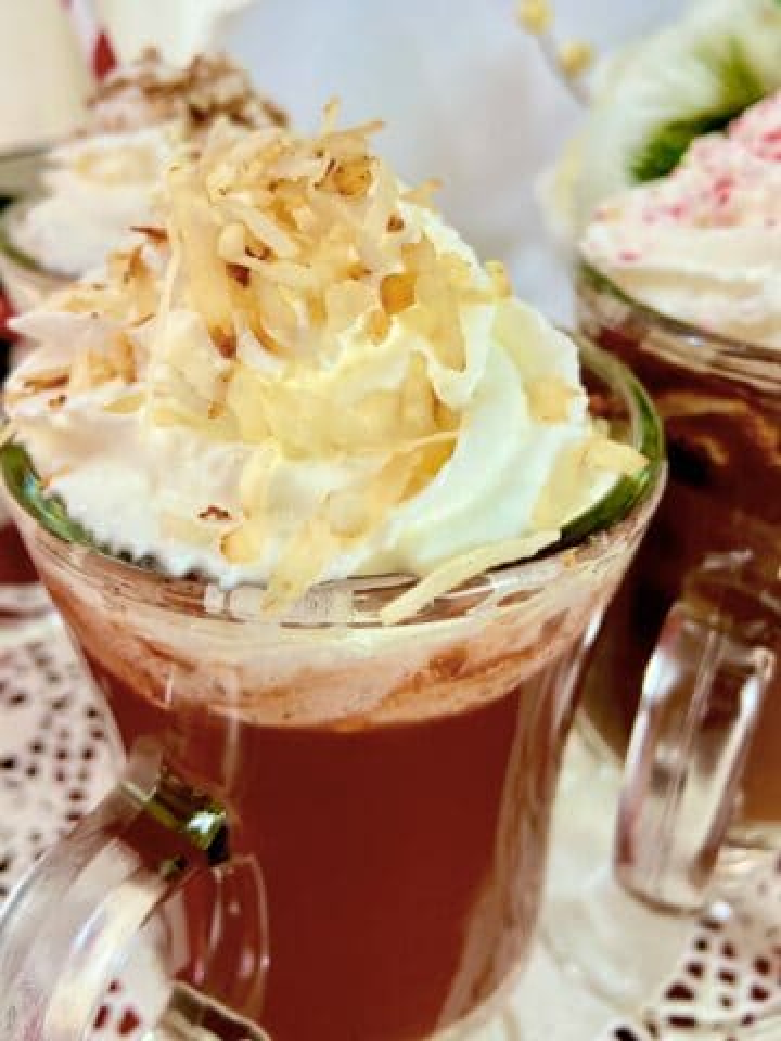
(1) Estimate the actual length of the toasted coconut flake seen at 465,573. [millimetres] Leave out the unit.
Solution: 21
(2) The toasted coconut flake seen at 465,573 vs the swirl of whipped cream seen at 129,157, which is nearer the lens?
Solution: toasted coconut flake
(3) What's the grasp width for the whipped cream seen at 306,382? [millimetres] Leave out the unit.
Solution: 70
(4) Give an estimate of the distance between the whipped cream seen at 306,382 and the swirl of whipped cream seen at 129,157. [millimetres] Leave out the unit.
Solution: 139
